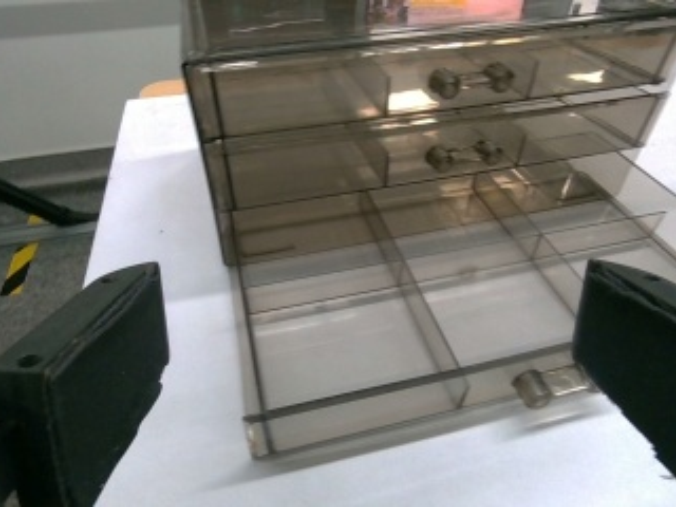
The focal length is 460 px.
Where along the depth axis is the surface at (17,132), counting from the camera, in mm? 1214
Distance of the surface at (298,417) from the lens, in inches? 5.9
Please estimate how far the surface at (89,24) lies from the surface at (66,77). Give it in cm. 15.6
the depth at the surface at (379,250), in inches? 9.6
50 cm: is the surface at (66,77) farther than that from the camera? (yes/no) Yes.
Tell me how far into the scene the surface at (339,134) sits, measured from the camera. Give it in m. 0.201
